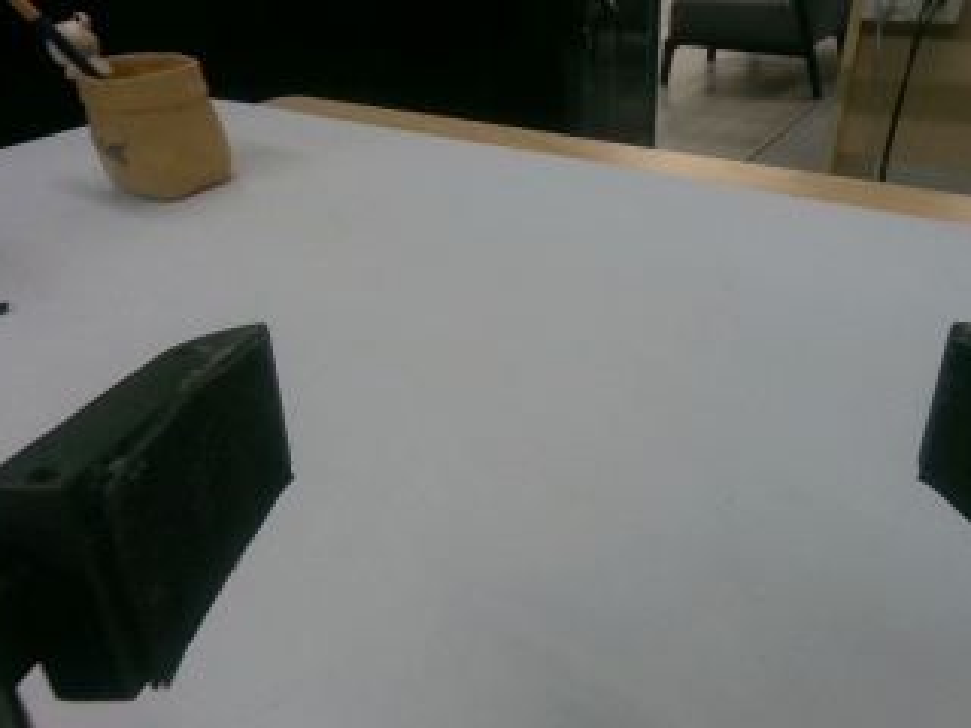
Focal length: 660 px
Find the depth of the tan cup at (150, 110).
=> 399 millimetres
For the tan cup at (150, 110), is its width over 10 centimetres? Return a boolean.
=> false
